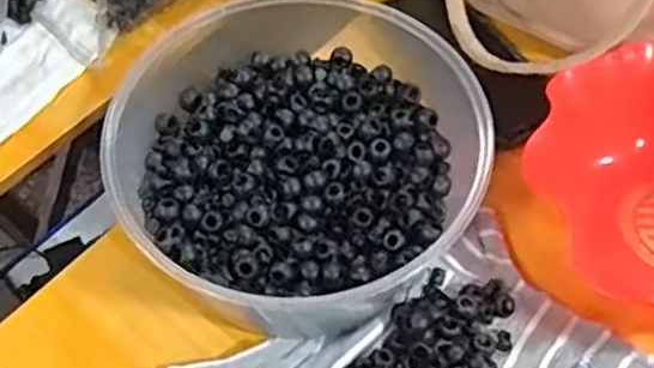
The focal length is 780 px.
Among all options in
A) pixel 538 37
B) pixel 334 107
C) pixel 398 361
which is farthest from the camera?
pixel 538 37

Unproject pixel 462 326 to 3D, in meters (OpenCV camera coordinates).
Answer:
(0.083, 0.088, 0.497)

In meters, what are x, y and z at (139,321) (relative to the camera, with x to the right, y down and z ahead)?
(-0.124, 0.091, 0.511)

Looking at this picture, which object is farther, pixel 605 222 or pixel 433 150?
pixel 605 222

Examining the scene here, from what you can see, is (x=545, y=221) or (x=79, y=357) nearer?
(x=79, y=357)

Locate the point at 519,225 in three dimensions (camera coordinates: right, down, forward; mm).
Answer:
(130, 29, 552)

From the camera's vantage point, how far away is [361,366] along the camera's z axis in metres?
0.479

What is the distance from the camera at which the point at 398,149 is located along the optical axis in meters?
0.509

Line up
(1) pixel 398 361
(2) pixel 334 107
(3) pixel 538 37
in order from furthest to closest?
1. (3) pixel 538 37
2. (2) pixel 334 107
3. (1) pixel 398 361

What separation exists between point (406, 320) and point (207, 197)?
0.144 m

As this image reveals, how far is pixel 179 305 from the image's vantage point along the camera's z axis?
0.521 m

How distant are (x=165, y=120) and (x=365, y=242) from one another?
15.5 centimetres

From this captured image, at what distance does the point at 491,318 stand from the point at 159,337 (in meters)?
0.213

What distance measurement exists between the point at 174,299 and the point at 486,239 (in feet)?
0.699

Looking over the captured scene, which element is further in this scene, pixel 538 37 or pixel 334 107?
pixel 538 37

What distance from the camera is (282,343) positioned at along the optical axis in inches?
19.11

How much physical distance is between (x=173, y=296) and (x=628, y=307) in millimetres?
296

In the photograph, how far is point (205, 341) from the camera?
514 millimetres

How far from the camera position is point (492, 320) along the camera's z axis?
511 millimetres

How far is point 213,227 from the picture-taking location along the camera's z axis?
48.1cm

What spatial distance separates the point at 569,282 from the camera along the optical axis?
0.537 meters

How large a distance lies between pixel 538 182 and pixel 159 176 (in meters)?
0.264

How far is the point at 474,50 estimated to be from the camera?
552 millimetres
